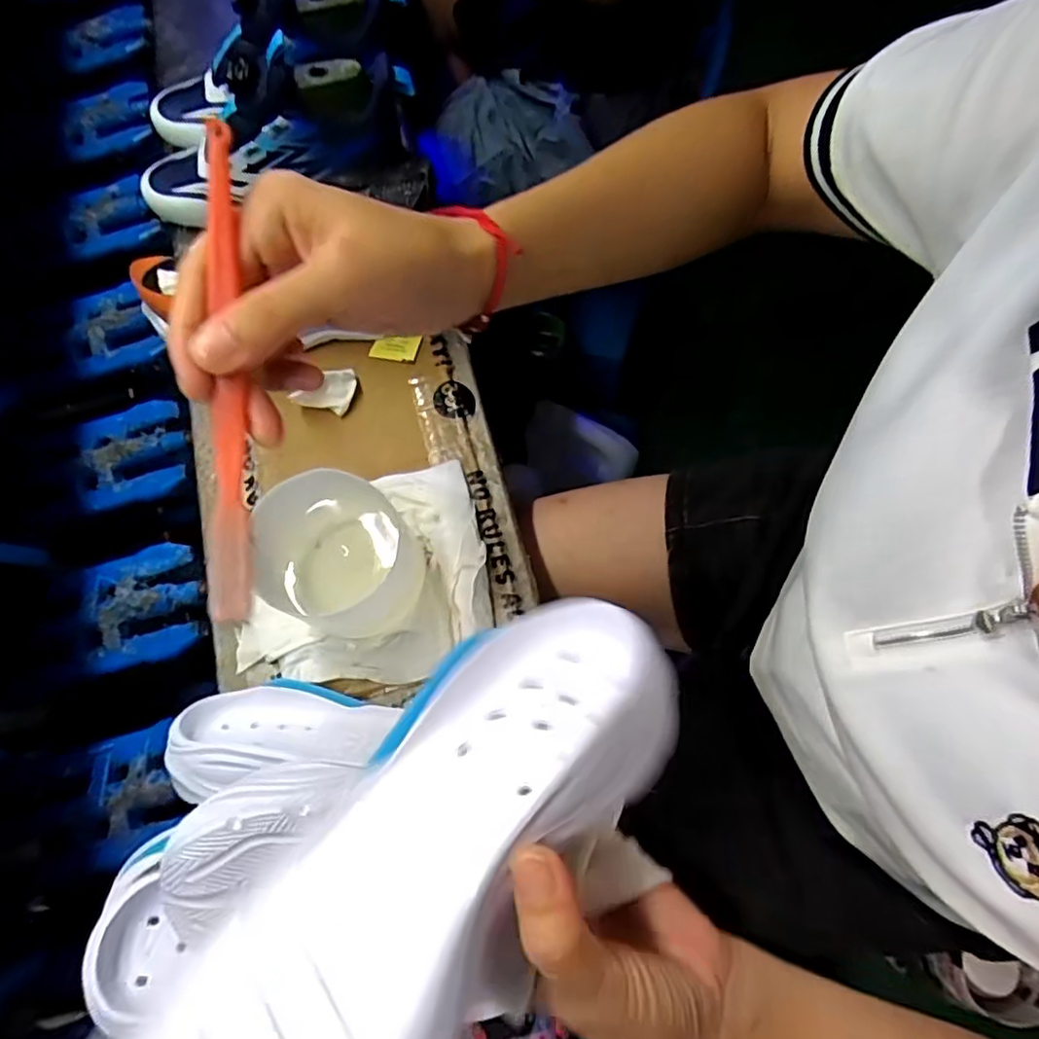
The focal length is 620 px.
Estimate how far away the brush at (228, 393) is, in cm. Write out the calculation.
Edges: (225, 123), (232, 623)
Actual size across the line of sight ≈ 17.3 cm
Size in pixels = sqrt((232 - 225)^2 + (623 - 123)^2) = 500 px
Distance from the camera = focal length * actual size / size in pixels = 620 * 17.3 / 500 = 21.5 cm
